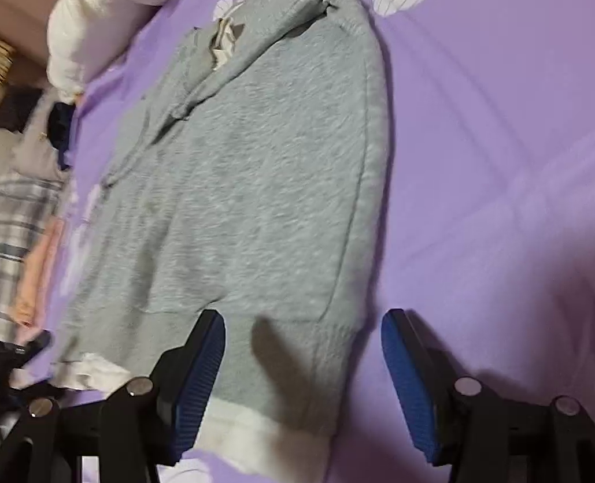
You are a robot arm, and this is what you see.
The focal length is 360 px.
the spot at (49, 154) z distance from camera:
90.9 cm
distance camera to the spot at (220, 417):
13.5 cm
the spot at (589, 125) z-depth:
8.2 cm
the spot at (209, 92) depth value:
31.5 cm
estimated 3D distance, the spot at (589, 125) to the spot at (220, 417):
17.8 cm
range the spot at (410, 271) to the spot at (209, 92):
28.2 cm
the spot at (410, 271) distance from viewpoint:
11.2 cm
